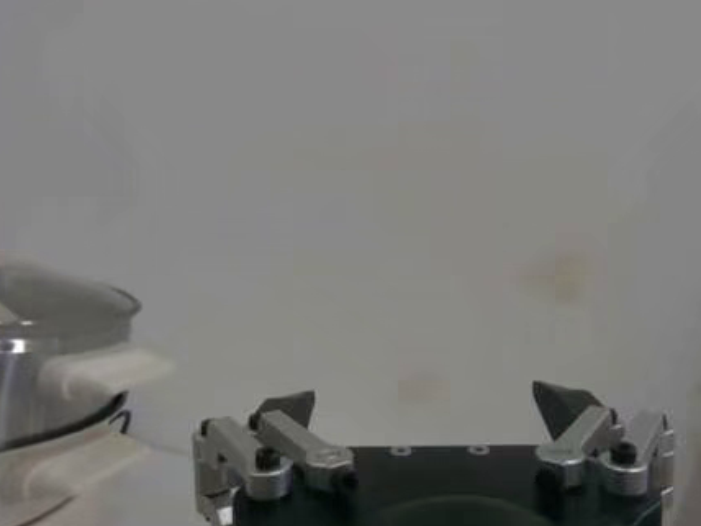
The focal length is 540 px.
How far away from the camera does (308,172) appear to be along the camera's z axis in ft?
2.35

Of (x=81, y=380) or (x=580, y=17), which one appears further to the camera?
(x=580, y=17)

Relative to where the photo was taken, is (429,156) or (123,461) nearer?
(123,461)

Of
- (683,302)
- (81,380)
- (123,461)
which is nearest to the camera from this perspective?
(81,380)

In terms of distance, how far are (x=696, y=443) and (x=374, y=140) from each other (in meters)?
0.59

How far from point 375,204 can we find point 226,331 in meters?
0.26

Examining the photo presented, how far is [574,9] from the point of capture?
690 mm

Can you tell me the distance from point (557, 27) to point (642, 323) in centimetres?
40.9

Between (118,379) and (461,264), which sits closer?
(118,379)

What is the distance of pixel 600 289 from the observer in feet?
2.25

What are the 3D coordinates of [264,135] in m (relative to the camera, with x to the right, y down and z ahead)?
(-0.111, -0.167, 0.723)

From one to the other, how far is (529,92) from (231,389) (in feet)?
1.81

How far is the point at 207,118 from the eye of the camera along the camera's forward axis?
2.394 ft

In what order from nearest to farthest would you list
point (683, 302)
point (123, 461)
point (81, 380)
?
point (81, 380)
point (123, 461)
point (683, 302)

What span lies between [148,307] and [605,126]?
2.118 ft

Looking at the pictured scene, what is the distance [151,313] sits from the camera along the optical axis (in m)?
0.73

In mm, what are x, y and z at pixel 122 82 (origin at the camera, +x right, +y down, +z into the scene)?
(-297, -236, 739)

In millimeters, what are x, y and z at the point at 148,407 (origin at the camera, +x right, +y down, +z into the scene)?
(-263, 189, 729)

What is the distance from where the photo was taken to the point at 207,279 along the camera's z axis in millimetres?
725

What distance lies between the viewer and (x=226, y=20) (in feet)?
2.40

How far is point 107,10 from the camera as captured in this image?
0.74m

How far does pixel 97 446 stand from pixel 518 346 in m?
0.50

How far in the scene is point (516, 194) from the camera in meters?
0.69
